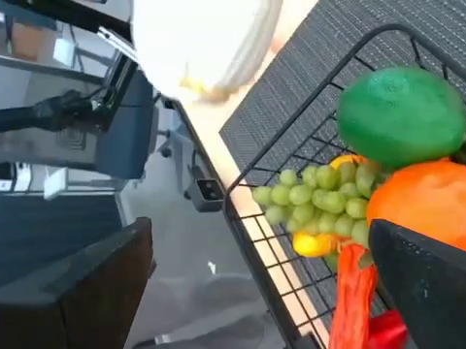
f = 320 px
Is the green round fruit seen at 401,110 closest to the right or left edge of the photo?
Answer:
right
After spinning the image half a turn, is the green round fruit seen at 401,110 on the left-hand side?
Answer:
yes
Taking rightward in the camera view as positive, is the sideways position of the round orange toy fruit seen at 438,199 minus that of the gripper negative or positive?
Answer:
positive
